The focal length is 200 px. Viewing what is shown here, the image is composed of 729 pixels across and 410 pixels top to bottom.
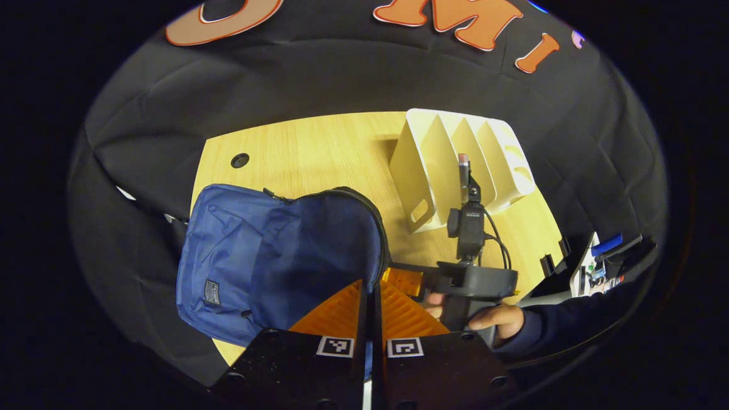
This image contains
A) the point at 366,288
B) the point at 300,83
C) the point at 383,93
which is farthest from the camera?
the point at 383,93

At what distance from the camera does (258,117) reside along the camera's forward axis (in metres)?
0.49

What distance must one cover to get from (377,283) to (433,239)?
0.37 meters

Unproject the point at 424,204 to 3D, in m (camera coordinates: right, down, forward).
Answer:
(0.139, -0.002, 0.451)

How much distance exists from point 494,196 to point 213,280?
580 mm

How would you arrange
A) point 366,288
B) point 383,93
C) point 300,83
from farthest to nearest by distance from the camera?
point 383,93, point 300,83, point 366,288

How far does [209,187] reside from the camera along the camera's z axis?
269 millimetres

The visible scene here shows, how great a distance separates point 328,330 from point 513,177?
20.60 inches

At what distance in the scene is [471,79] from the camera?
17.91 inches

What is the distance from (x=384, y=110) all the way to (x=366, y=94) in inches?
4.73

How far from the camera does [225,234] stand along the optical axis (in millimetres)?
269

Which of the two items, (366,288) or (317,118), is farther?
(317,118)

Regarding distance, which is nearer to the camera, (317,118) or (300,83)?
(300,83)

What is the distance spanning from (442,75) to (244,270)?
2.476 feet

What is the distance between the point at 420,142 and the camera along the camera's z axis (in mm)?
497

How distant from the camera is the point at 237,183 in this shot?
454 mm

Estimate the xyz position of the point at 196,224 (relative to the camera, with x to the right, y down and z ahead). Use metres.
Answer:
(-0.274, 0.037, 0.242)

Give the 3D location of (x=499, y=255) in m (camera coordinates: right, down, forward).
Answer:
(0.390, 0.167, 0.471)

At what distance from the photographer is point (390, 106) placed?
2.037 feet

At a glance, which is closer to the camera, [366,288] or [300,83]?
[366,288]

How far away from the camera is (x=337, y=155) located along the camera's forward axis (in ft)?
1.78

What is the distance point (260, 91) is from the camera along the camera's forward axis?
1.301ft

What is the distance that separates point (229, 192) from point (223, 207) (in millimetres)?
33
